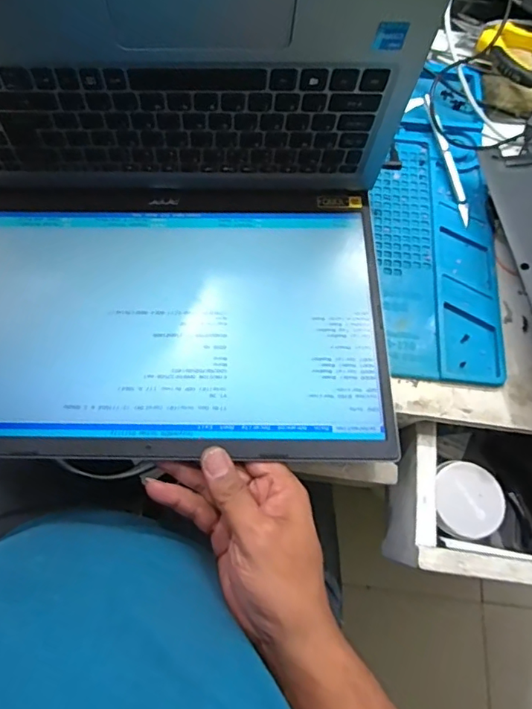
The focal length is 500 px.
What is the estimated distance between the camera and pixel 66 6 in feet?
0.914

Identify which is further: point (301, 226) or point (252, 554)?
point (301, 226)

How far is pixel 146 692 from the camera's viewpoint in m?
0.281

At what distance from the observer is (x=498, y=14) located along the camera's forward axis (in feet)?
1.602

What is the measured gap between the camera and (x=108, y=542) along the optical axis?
0.378 m

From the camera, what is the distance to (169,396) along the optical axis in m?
0.383

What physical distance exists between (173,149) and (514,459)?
375 mm

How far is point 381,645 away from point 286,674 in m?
0.875

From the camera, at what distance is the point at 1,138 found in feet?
1.164

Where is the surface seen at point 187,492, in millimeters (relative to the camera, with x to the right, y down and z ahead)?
(-60, 99, 379)

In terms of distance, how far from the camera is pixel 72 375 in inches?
15.12

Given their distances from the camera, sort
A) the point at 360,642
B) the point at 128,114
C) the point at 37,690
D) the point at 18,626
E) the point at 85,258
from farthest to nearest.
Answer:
the point at 360,642 > the point at 85,258 > the point at 128,114 > the point at 18,626 > the point at 37,690

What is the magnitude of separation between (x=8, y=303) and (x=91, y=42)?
21.0cm

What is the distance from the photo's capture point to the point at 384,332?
41.1 centimetres

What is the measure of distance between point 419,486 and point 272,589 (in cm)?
15.0

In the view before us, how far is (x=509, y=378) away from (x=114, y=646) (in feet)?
1.095

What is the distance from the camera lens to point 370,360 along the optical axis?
401 mm

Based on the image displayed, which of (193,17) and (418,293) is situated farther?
(418,293)

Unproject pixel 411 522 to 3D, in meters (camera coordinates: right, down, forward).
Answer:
(0.108, 0.124, 0.411)

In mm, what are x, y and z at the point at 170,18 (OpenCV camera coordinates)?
(-59, -208, 287)

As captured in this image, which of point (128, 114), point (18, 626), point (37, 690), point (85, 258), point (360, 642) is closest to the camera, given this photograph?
point (37, 690)

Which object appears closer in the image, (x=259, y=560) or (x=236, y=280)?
(x=259, y=560)

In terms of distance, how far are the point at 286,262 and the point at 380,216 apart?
3.99 inches
